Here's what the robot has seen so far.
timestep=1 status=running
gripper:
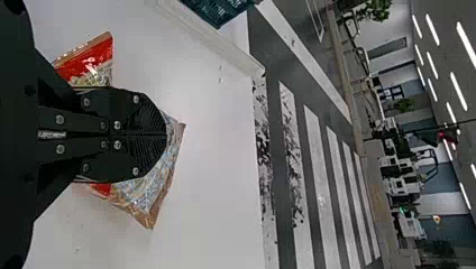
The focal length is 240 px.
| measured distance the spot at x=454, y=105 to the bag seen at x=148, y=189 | 33.3 feet. |
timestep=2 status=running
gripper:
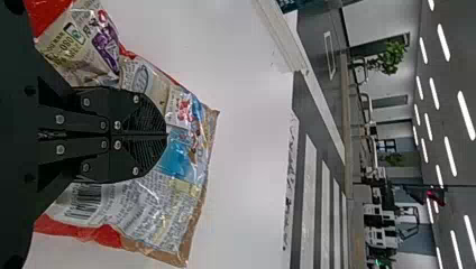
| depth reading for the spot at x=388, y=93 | 35.7 feet. |
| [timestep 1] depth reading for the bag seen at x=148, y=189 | 0.9 feet. |
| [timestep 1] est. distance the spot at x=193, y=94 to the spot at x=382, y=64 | 45.1 feet. |
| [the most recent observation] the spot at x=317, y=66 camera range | 15.2 feet. |
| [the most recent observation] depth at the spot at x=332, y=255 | 13.3 feet. |
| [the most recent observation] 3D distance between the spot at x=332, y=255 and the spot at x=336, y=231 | 1.8 feet. |
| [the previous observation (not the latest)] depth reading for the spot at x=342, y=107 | 18.6 feet. |
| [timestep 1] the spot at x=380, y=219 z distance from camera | 18.6 feet. |
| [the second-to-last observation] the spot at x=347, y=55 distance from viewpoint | 24.6 feet. |
